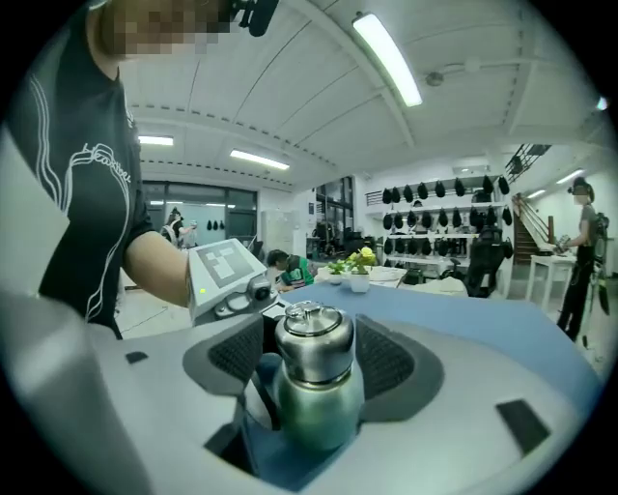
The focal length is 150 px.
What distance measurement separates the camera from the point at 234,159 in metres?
2.819

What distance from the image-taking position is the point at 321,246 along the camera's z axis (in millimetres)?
5663

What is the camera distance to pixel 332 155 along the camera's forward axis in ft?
9.592

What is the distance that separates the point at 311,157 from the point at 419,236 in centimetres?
259.7

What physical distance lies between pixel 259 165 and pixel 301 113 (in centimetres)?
191.9

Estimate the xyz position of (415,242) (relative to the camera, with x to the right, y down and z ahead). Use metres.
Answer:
(1.610, -0.040, 1.886)

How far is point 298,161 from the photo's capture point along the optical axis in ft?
10.374

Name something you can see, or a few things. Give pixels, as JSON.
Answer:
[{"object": "lid", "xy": [314, 341]}]

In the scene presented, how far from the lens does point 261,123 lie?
1853 mm

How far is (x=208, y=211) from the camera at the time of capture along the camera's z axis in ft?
11.476

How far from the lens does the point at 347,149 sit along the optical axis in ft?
8.758

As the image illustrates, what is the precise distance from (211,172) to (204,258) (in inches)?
168.61

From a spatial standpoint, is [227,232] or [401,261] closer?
[401,261]

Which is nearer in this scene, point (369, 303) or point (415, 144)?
point (369, 303)

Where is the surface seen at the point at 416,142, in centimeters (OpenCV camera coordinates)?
(208.4, -196.3, 205.6)

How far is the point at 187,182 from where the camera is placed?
3014mm

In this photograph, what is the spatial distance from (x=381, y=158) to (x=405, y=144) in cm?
55.8

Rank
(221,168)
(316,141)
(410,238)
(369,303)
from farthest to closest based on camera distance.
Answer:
1. (221,168)
2. (316,141)
3. (410,238)
4. (369,303)
